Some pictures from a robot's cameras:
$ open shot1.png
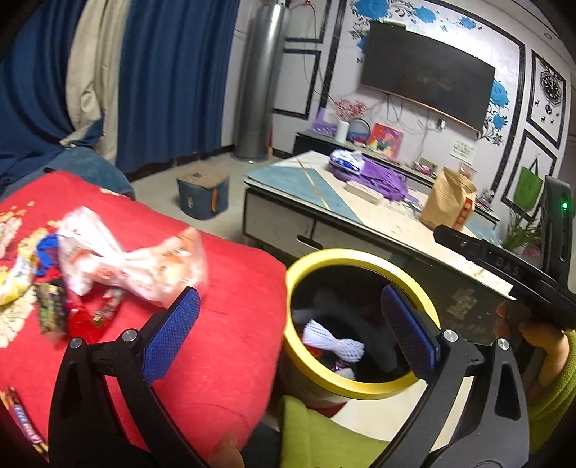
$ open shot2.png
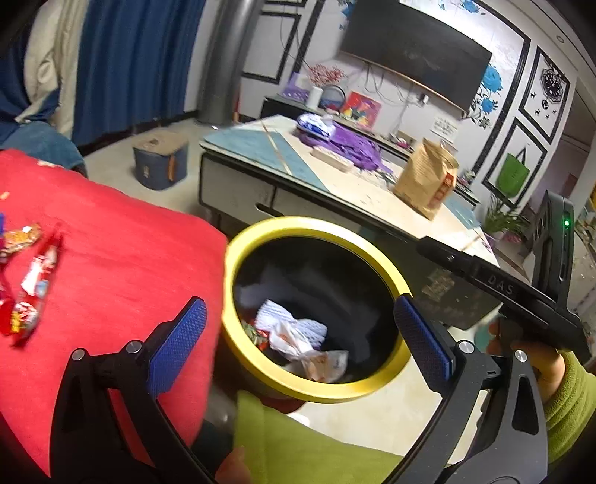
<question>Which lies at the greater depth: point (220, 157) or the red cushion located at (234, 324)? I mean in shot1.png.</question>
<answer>point (220, 157)</answer>
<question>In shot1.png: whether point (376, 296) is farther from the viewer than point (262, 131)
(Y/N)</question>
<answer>N</answer>
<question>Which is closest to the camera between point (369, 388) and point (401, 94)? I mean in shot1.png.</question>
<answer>point (369, 388)</answer>
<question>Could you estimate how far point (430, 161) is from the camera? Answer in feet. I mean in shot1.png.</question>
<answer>5.5 ft</answer>
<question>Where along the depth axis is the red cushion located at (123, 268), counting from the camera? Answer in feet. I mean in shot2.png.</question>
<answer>0.4 ft</answer>
